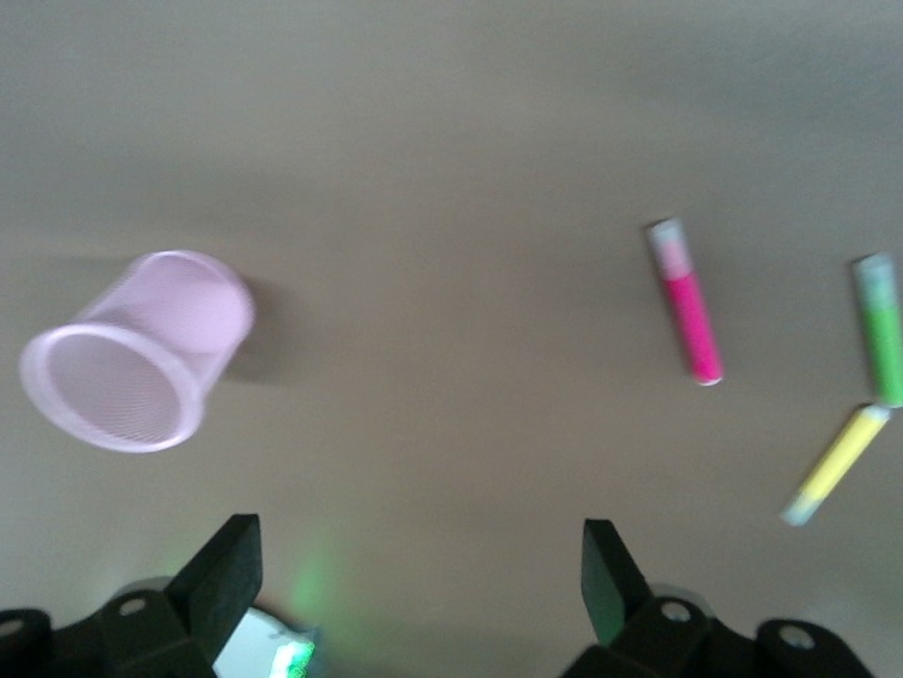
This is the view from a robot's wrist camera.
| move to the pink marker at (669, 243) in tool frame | 14.3 cm right, then 10.9 cm up, then 18.6 cm forward. |
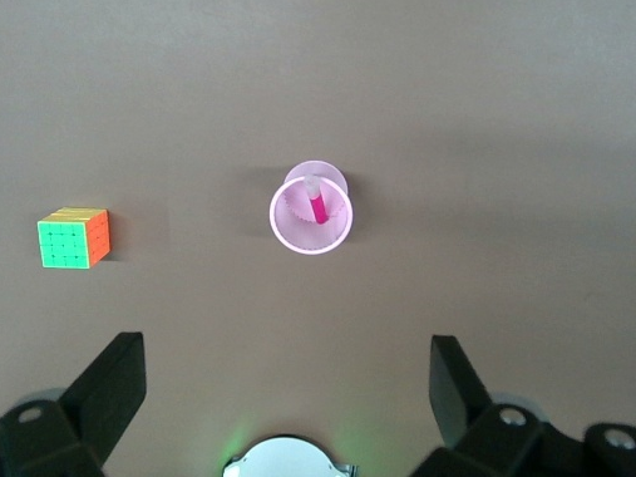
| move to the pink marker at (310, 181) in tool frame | 0.1 cm right, then 3.1 cm up, then 35.4 cm forward. |
